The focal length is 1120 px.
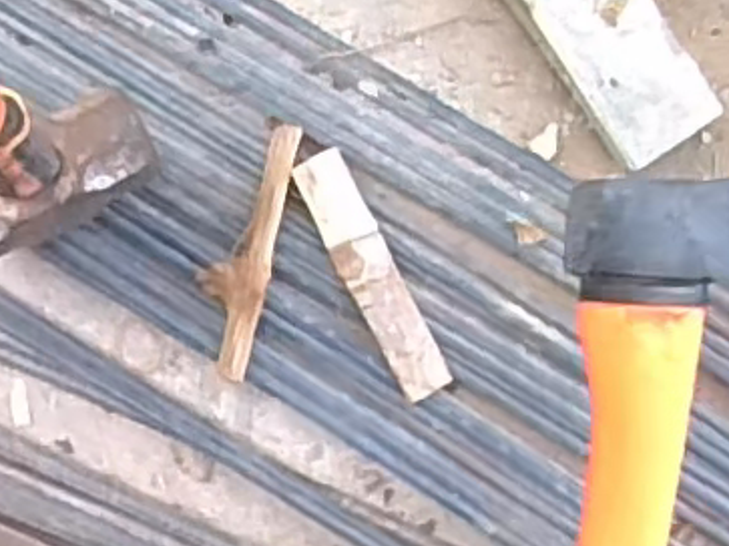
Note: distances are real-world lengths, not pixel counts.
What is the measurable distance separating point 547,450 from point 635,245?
0.178 metres

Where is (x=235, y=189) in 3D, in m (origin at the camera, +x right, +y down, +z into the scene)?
(-0.067, -0.043, 0.586)

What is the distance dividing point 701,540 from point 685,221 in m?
0.251

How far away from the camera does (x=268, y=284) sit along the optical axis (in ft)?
1.892

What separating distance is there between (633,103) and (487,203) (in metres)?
0.092

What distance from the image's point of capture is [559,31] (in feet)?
1.910

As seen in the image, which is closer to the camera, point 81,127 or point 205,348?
point 81,127

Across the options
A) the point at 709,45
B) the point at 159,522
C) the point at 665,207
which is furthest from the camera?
the point at 709,45

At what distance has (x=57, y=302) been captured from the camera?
1.937 feet

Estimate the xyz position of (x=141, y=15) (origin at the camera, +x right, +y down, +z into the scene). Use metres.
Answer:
(-0.117, -0.135, 0.590)

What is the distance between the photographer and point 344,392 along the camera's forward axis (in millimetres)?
581

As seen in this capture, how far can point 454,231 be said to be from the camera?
2.000 feet

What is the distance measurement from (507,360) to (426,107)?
0.144 meters

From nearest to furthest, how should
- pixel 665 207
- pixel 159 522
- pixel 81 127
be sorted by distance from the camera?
pixel 665 207 < pixel 81 127 < pixel 159 522

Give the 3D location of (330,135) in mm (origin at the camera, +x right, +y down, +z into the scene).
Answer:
(-18, -73, 598)

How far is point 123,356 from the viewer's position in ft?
1.945

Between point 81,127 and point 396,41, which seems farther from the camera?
point 396,41

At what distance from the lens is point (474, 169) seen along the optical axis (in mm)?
612

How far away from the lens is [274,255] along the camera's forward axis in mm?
584

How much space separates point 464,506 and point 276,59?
0.256 metres

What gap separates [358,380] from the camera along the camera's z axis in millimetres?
581

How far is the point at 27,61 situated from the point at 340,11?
167mm

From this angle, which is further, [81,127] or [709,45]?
[709,45]
